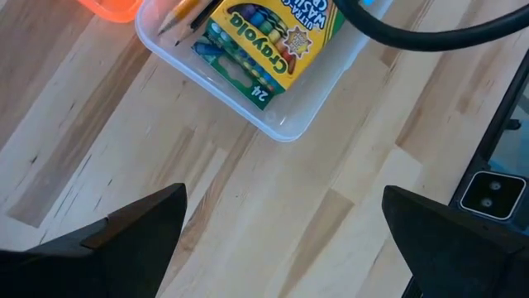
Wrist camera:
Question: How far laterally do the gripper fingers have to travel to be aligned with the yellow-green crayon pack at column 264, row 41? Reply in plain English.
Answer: About 11 mm to the left, I think.

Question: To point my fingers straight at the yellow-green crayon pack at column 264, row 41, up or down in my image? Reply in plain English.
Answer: The gripper should go up.

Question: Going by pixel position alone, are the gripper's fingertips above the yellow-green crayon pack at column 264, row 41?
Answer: No.

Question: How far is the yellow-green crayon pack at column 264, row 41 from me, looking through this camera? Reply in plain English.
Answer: The camera is 186 mm from the yellow-green crayon pack at column 264, row 41.

